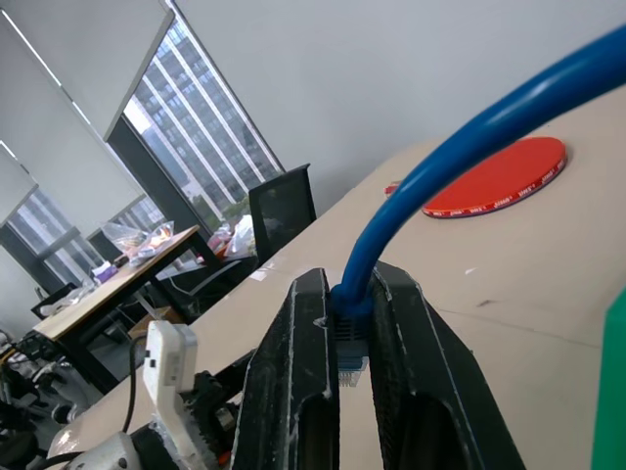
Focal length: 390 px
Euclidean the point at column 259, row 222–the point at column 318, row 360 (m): 1.06
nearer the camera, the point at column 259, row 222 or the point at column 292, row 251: point at column 292, row 251
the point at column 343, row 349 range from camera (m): 0.09
